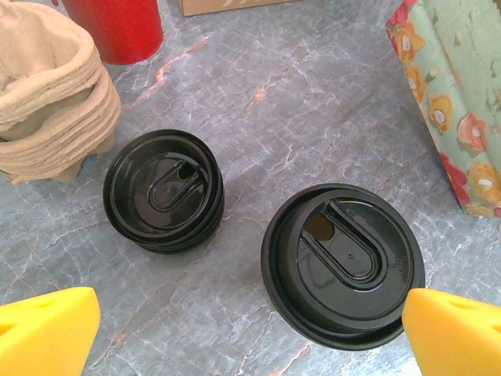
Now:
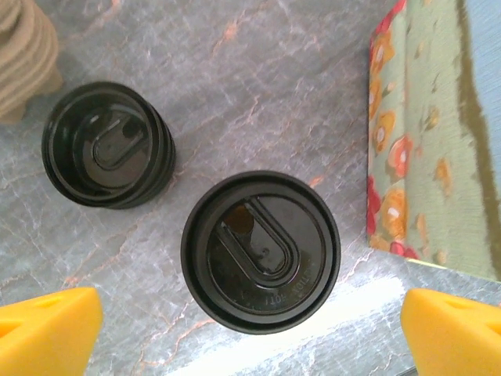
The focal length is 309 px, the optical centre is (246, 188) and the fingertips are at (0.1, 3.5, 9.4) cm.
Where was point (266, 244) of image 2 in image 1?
[349, 248]
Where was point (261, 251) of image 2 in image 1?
[347, 256]
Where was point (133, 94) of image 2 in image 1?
[192, 137]
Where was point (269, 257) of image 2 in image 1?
[356, 260]
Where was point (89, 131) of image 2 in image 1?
[145, 178]
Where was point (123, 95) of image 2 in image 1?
[182, 140]
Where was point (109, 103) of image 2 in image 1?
[165, 151]
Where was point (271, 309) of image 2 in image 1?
[371, 313]
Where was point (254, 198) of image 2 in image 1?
[333, 202]
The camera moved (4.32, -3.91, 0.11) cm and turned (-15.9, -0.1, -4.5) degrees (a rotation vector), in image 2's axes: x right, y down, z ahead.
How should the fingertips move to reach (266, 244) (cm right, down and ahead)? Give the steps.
Match in image 1: (349, 248)
Lens distortion: small
Corrected for the turn = (349, 248) rotated by (15.9, 0.1, 4.5) degrees = (346, 169)
Parallax in x = 346 − 266 = 80 px
Pixels from centre = 346 − 246 = 100 px
Depth = (focal length × move right − pixels from centre × move ahead) ÷ parallax = (309 × 4.32 − 100 × 0.11) ÷ 80 = (1334.88 − 11) ÷ 80 = 1323.88 ÷ 80 = 16.5 cm
Right of the camera = (x − centre x) × depth ÷ focal length = (266 − 246) × 16.5 ÷ 309 = 1.1 cm
Down from the camera = (y − centre y) × depth ÷ focal length = (244 − 188) × 16.5 ÷ 309 = 3.0 cm
From the fingertips = (right, down, depth) − fingertips = (1.1, 3.0, 16.5) − (0.1, 3.5, 9.4) = (1.0, -0.5, 7.1) cm
Between the fingers? no
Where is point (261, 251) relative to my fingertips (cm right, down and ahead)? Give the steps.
Match in image 1: (347, 256)
Lens distortion: small
Corrected for the turn = (347, 256) rotated by (15.9, 0.1, 4.5) degrees = (343, 177)
Parallax in x = 343 − 261 = 82 px
Pixels from centre = 343 − 246 = 97 px
Depth = (focal length × move right − pixels from centre × move ahead) ÷ parallax = (309 × 4.32 − 97 × 0.11) ÷ 82 = (1334.88 − 10.67) ÷ 82 = 1324.21 ÷ 82 = 16.1 cm
Right of the camera = (x − centre x) × depth ÷ focal length = (261 − 246) × 16.1 ÷ 309 = 0.8 cm
Down from the camera = (y − centre y) × depth ÷ focal length = (251 − 188) × 16.1 ÷ 309 = 3.3 cm
From the fingertips = (right, down, depth) − fingertips = (0.8, 3.3, 16.1) − (0.1, 3.5, 9.4) = (0.7, -0.2, 6.7) cm
Between the fingers? no
